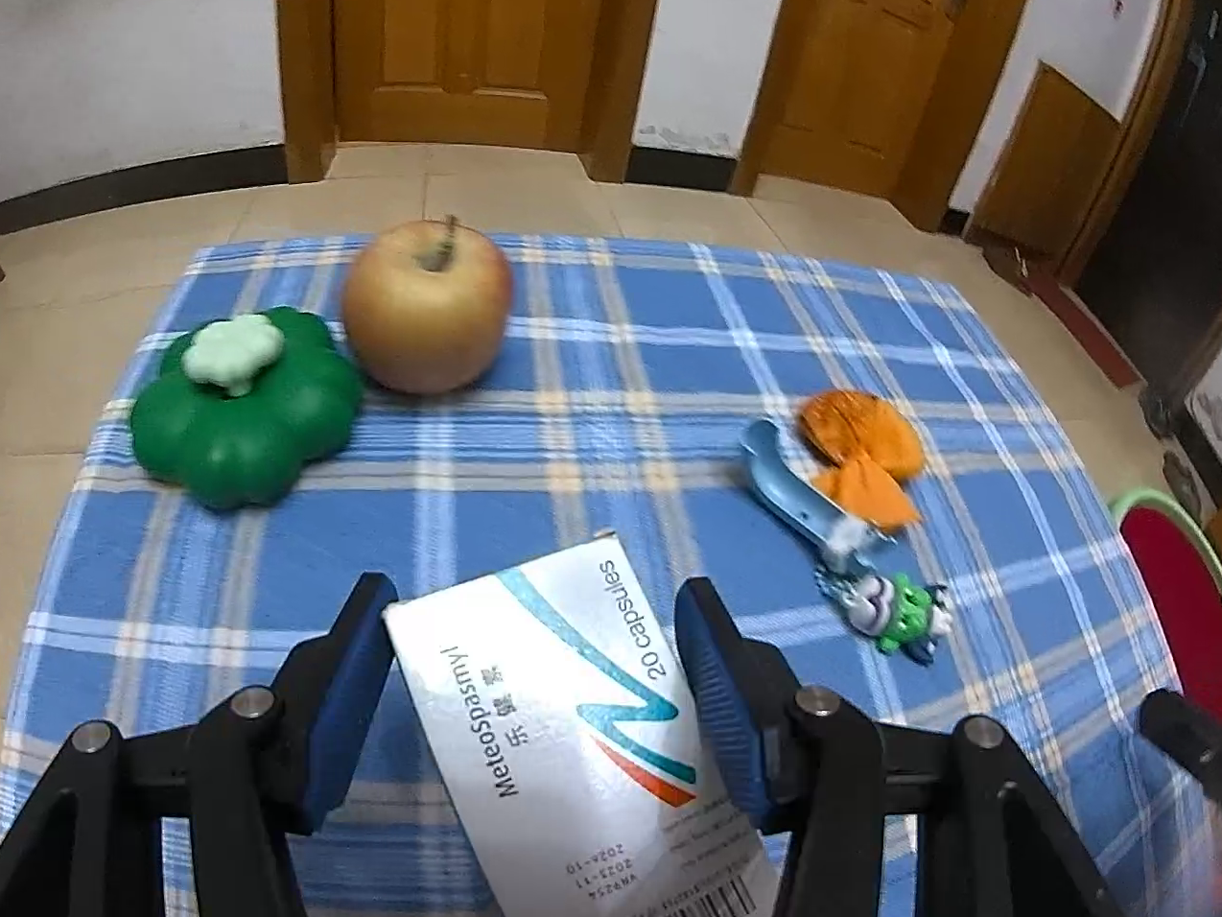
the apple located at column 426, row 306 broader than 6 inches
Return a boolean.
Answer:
False
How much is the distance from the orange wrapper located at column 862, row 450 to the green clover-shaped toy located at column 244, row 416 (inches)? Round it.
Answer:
The distance is about 10 inches.
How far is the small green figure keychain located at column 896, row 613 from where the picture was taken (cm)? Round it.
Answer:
Maybe 17 centimeters.
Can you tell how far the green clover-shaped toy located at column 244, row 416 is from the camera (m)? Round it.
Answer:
I'd estimate 0.19 meters.
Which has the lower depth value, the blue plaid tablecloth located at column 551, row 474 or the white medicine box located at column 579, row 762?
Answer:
The white medicine box is the nearer one.
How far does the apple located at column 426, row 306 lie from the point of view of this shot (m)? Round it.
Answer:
The apple located at column 426, row 306 sits about 0.20 meters away.
